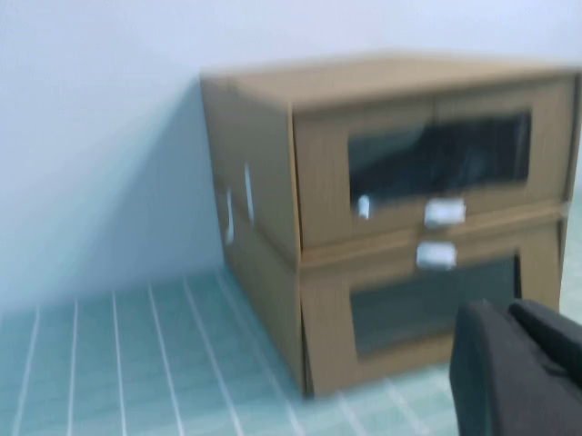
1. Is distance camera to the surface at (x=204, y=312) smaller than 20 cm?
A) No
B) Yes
A)
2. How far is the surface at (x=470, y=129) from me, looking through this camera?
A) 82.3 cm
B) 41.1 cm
B)
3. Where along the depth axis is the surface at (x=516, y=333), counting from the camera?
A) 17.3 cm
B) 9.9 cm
B)
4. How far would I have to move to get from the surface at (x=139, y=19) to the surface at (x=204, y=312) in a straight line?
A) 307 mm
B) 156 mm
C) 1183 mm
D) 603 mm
A)
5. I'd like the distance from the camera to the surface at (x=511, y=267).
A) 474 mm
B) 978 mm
A)
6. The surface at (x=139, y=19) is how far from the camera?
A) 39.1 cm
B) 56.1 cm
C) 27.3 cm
B)
